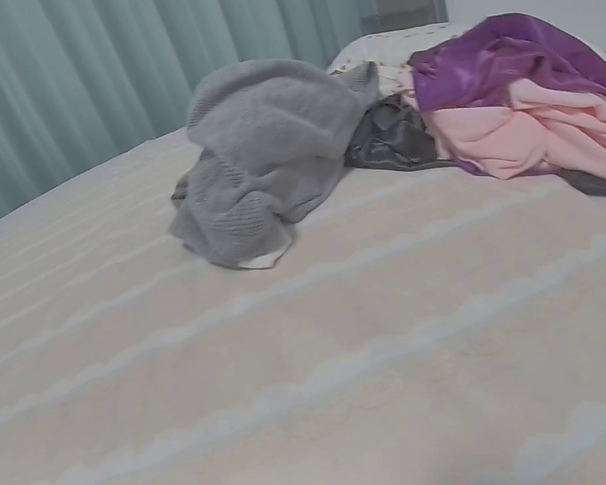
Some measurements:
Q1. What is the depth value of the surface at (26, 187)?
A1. About 120.4 centimetres

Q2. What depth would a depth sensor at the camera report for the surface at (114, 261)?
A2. About 31.4 centimetres

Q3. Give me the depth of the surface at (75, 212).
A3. About 56.2 centimetres

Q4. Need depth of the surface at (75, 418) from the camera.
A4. About 15.0 centimetres

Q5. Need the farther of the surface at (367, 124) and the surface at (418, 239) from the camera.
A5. The surface at (367, 124)

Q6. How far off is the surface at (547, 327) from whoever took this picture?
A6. About 15.1 centimetres

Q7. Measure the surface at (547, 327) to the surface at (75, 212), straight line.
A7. About 68.2 centimetres

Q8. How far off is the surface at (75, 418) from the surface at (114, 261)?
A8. About 19.2 centimetres

